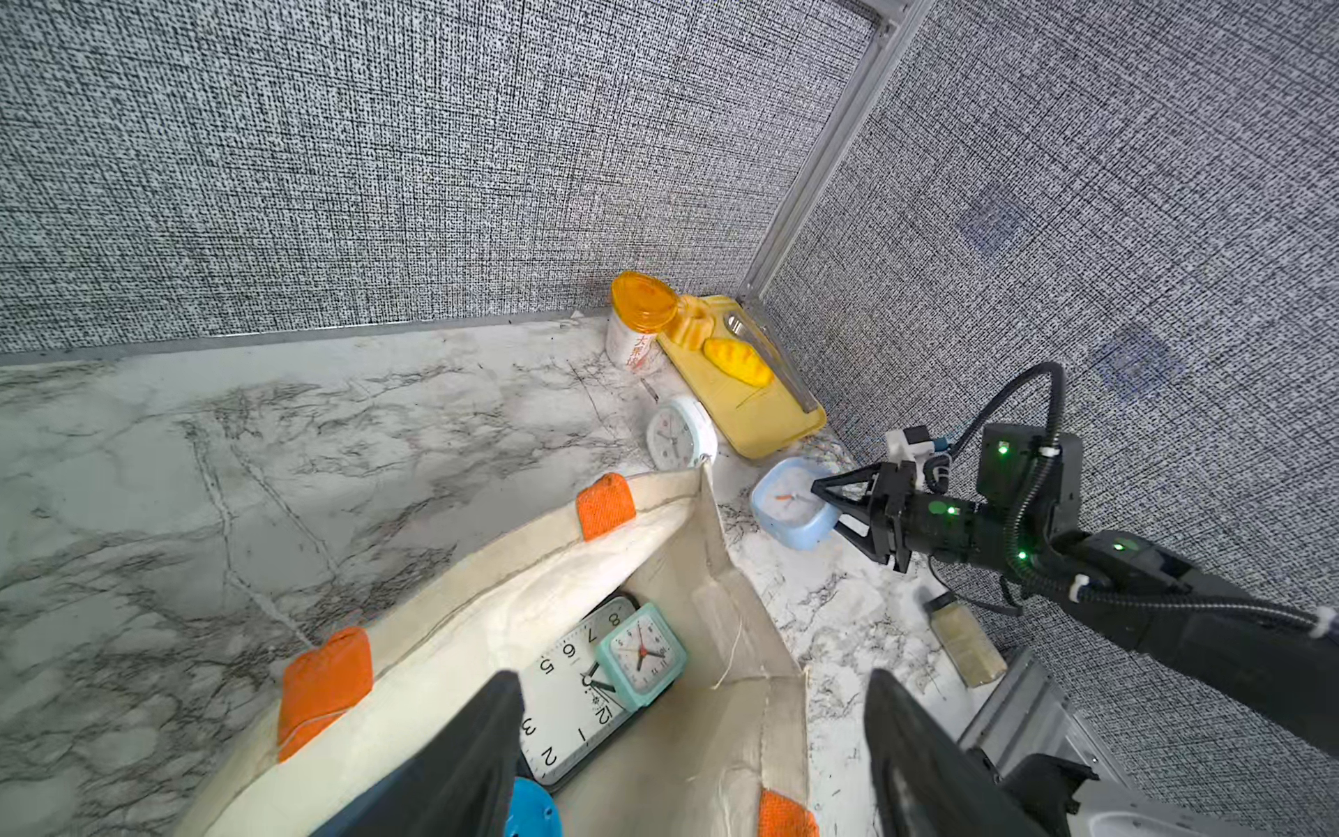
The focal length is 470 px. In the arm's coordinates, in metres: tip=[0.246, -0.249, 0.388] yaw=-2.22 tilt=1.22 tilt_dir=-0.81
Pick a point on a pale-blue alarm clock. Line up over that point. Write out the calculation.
Pale-blue alarm clock: pixel (789, 504)
Going straight down, the gripper lands at: (491, 821)
Offset right in the picture ~ 0.242 m
Offset up in the picture ~ 0.259 m
Picture right, in the arm's axes = (cos(yaw), sin(yaw)) = (cos(-2.22), sin(-2.22)) = (-0.605, -0.797)
Picture up, in the arm's axes = (-sin(yaw), cos(yaw)) = (0.797, -0.605)
Move = offset right * picture right + offset up * picture up = 0.242 * (-0.605, -0.797) + 0.259 * (0.797, -0.605) = (0.060, -0.350) m
Target = tip + move = (0.246, -0.249) + (0.060, -0.350) = (0.306, -0.599) m
Length of the move = sqrt(0.060**2 + (-0.350)**2) = 0.355 m
Already lined up (within 0.02 m)? 0.355 >= 0.02, so no
